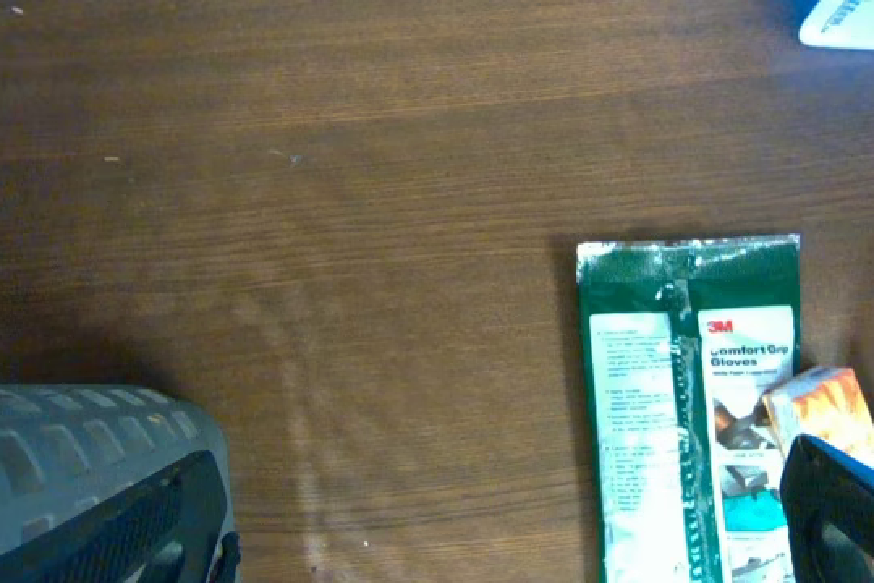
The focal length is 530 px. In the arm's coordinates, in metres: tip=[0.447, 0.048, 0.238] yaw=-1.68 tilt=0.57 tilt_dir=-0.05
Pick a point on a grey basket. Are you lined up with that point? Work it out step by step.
Grey basket: at (70, 439)
Going straight down, the gripper lands at: (502, 386)
Error right in the picture ≈ -0.183 m
Error up in the picture ≈ -0.017 m
Picture right, in the arm's axes = (cos(yaw), sin(yaw)) = (cos(-1.68), sin(-1.68)) = (-0.109, -0.994)
Picture up, in the arm's axes = (-sin(yaw), cos(yaw)) = (0.994, -0.109)
Move = error right · picture right + error up · picture up = -0.183 · (-0.109, -0.994) + (-0.017) · (0.994, -0.109) = (0.003, 0.184) m
New position = tip + move = (0.447, 0.048) + (0.003, 0.184) = (0.450, 0.232) m
Distance to move = √(0.003² + 0.184²) = 0.184 m
Lined up (within 0.02 m)? 0.184 ≥ 0.02, so no
